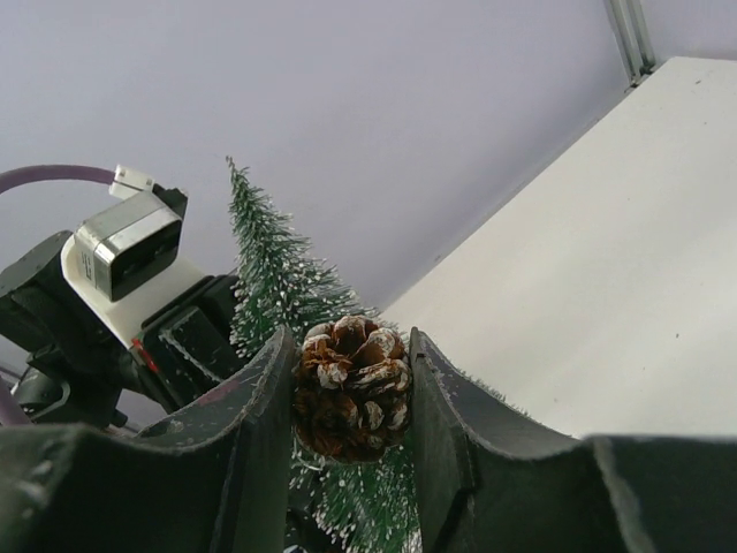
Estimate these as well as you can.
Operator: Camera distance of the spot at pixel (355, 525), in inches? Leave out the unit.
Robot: 7.1
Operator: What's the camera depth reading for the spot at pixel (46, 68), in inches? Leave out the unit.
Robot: 19.3
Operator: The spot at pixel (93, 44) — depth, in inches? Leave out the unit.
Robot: 19.4
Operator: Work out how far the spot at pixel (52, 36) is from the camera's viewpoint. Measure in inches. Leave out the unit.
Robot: 18.8
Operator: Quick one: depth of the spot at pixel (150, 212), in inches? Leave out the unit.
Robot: 8.2
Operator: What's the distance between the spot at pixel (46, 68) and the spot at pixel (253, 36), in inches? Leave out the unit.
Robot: 9.1
